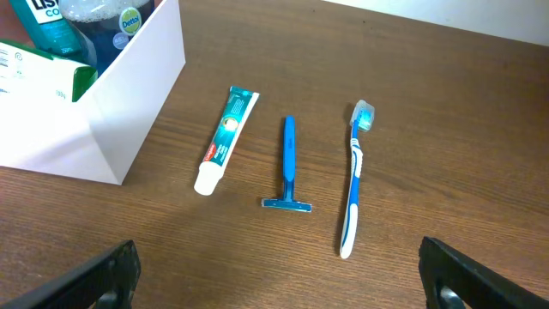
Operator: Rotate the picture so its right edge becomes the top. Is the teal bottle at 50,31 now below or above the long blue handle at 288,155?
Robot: below
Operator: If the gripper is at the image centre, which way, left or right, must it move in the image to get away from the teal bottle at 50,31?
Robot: right
